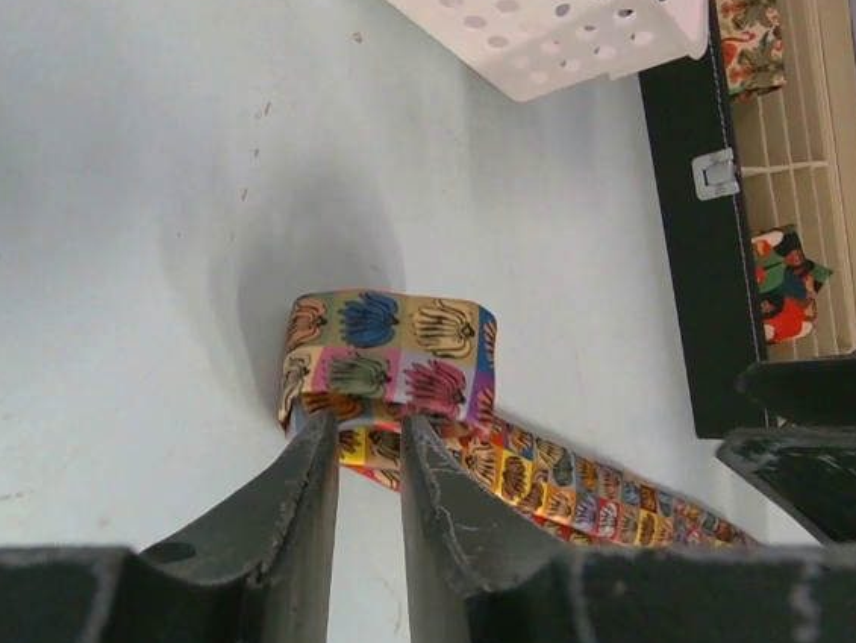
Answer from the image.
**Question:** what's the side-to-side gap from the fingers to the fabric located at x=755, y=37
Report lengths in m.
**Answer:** 0.227 meters to the right.

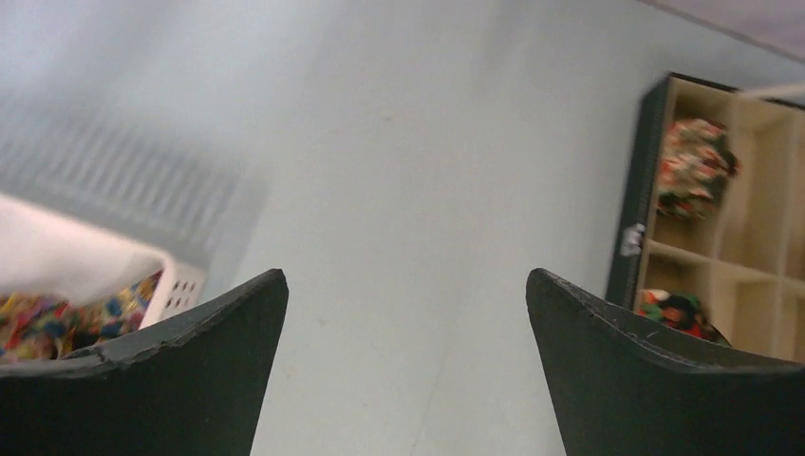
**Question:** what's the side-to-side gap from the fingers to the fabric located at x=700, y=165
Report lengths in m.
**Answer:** 0.249 meters to the right.

